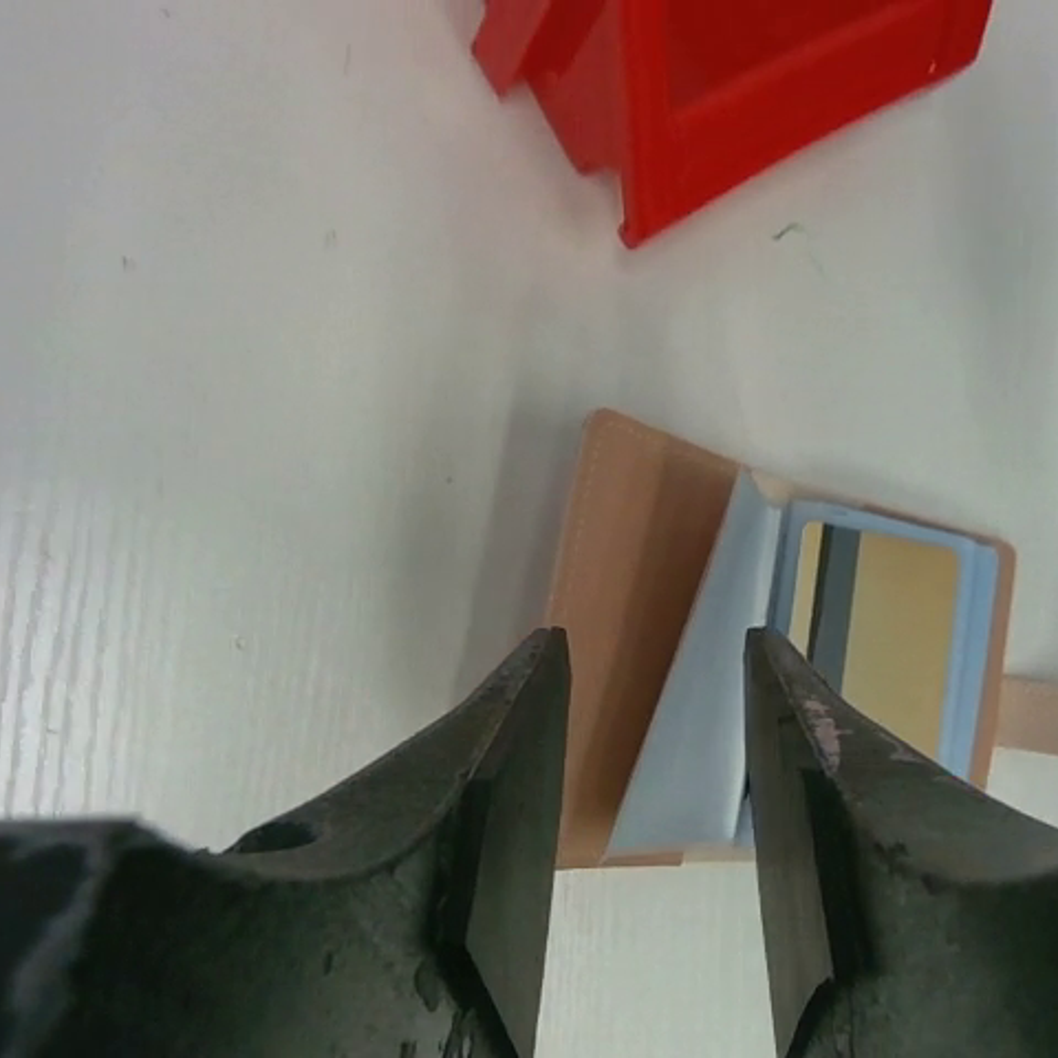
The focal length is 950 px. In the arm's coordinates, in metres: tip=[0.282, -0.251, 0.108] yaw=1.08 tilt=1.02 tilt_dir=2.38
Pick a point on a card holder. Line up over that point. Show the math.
Card holder: at (708, 552)
Spot straight below the gripper: (507, 635)
Gap right in the image ≈ 0.046 m
Gap up in the image ≈ 0.020 m
Image right, in the arm's axes = (cos(yaw), sin(yaw)) = (cos(1.08), sin(1.08)) = (0.471, 0.882)
Image up, in the arm's axes = (-sin(yaw), cos(yaw)) = (-0.882, 0.471)
Move = gap right × image right + gap up × image up = 0.046 × (0.471, 0.882) + 0.020 × (-0.882, 0.471) = (0.004, 0.050) m
Goal = tip + move = (0.282, -0.251) + (0.004, 0.050) = (0.286, -0.201) m
Distance to move = √(0.004² + 0.050²) = 0.050 m
Lined up to begin with (within 0.02 m)? 0.050 ≥ 0.02, so no
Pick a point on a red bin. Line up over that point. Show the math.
Red bin: at (688, 87)
Spot straight below the gripper: (507, 635)
Gap right in the image ≈ 0.030 m
Gap up in the image ≈ 0.125 m
Image right, in the arm's axes = (cos(yaw), sin(yaw)) = (cos(1.08), sin(1.08)) = (0.471, 0.882)
Image up, in the arm's axes = (-sin(yaw), cos(yaw)) = (-0.882, 0.471)
Move = gap right × image right + gap up × image up = 0.030 × (0.471, 0.882) + 0.125 × (-0.882, 0.471) = (-0.096, 0.085) m
Goal = tip + move = (0.282, -0.251) + (-0.096, 0.085) = (0.186, -0.166) m
Distance to move = √((-0.096)² + 0.085²) = 0.128 m
Lined up to begin with (within 0.02 m)? 0.128 ≥ 0.02, so no
